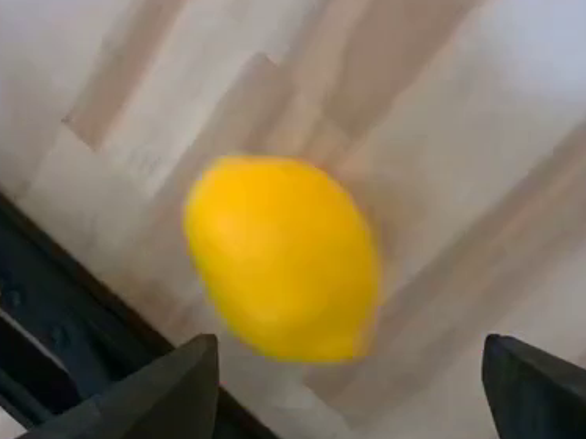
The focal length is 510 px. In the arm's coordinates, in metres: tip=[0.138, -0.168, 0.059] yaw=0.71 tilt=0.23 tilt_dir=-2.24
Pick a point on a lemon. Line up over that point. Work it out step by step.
Lemon: pixel (282, 256)
Going straight down, the gripper lands at: (382, 246)
Gap right in the picture ≈ -0.025 m
Gap up in the picture ≈ 0.008 m
Picture right, in the arm's axes = (cos(yaw), sin(yaw)) = (cos(0.71), sin(0.71)) = (0.758, 0.652)
Picture up, in the arm's axes = (-sin(yaw), cos(yaw)) = (-0.652, 0.758)
Move = gap right · picture right + gap up · picture up = -0.025 · (0.758, 0.652) + 0.008 · (-0.652, 0.758) = (-0.024, -0.010) m
Goal = tip + move = (0.138, -0.168) + (-0.024, -0.010) = (0.114, -0.178) m
Length of the move = √((-0.024)² + (-0.010)²) = 0.026 m
Lined up already (within 0.02 m)? 0.026 ≥ 0.02, so no
